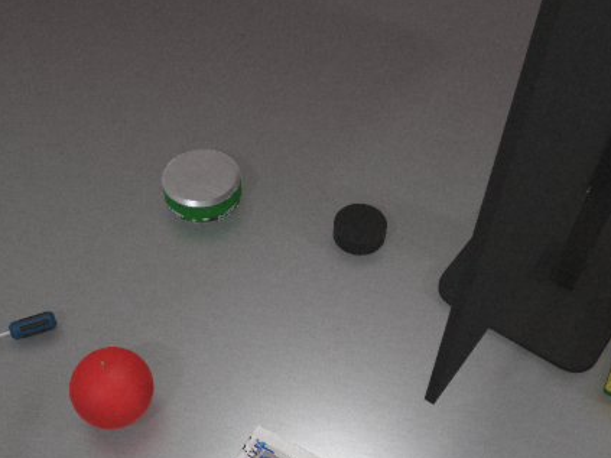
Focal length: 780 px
The distance from the camera to the screwdriver located at 18,330 comes out to 738 mm.
Of the monitor located at 600,109 and the can located at 201,185, the one in front from the camera's view is the monitor.
Taking depth into account, the monitor located at 600,109 and the screwdriver located at 18,330 are 544 mm apart.
Straight-line distance, point 568,229 to the can located at 201,185: 394 mm.
Going straight from point 175,208 to point 226,120 covers 164 mm.
Of point 226,120 and point 382,3, the more distant from the viewpoint is point 382,3.
The scene depth at point 224,171 is 850 mm.
